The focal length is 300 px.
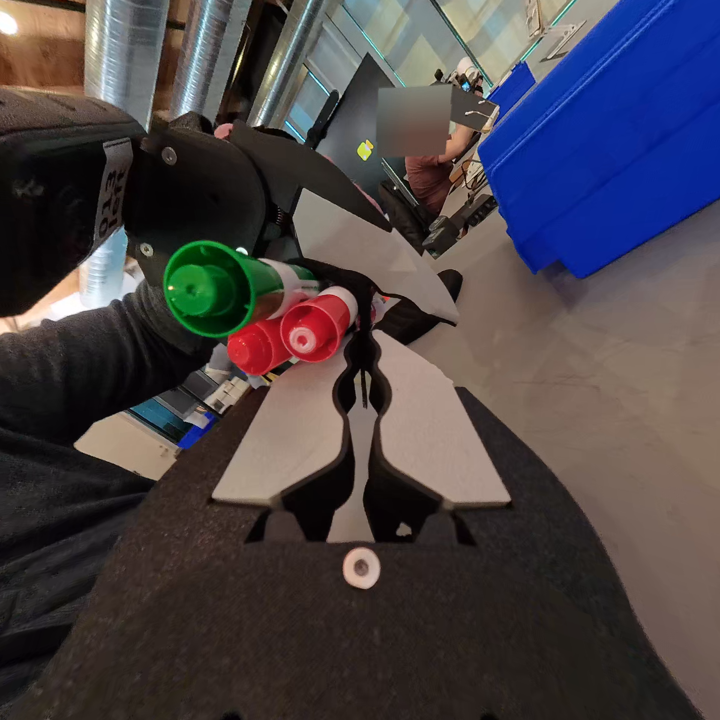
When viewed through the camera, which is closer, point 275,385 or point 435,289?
point 275,385

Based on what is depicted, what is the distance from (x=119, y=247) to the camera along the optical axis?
3.594 meters

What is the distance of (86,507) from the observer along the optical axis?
29.4 centimetres

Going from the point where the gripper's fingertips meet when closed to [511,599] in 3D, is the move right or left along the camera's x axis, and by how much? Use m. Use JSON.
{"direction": "right", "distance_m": 0.022}

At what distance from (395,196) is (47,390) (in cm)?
211.4

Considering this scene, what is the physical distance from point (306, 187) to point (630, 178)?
0.185 metres

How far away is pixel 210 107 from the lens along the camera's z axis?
9.984 ft

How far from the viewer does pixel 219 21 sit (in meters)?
2.475

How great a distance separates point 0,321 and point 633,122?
5.626 meters

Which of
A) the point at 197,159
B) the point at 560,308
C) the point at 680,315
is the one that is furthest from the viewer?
the point at 560,308

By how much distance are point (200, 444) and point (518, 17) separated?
5.295 m

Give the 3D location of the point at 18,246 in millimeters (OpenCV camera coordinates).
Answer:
(-71, -24, 63)

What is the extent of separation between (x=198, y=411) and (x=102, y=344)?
1974mm

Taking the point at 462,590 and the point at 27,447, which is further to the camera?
the point at 27,447

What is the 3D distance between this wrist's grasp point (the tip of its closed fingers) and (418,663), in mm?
115

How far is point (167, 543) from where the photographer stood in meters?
0.055

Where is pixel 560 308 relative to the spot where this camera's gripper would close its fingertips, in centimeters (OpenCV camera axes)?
(14.2, -2.6, 7.3)

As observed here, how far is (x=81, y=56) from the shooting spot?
251.4 cm

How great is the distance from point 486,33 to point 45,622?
17.634 ft

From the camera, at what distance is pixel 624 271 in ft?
0.629

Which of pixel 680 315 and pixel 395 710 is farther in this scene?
pixel 680 315

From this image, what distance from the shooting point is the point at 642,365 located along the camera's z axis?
14.3 cm

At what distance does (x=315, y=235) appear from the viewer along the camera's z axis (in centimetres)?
13.1

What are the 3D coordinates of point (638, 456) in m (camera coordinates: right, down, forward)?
(0.111, 0.038, 0.120)

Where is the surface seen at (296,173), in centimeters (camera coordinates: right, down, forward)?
(-2.6, -7.5, 12.2)

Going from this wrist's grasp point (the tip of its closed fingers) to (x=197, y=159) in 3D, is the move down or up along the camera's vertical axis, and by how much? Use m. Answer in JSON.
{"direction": "up", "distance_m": 0.067}

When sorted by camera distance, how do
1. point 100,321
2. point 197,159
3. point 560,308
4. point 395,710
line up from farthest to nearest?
point 100,321, point 560,308, point 197,159, point 395,710
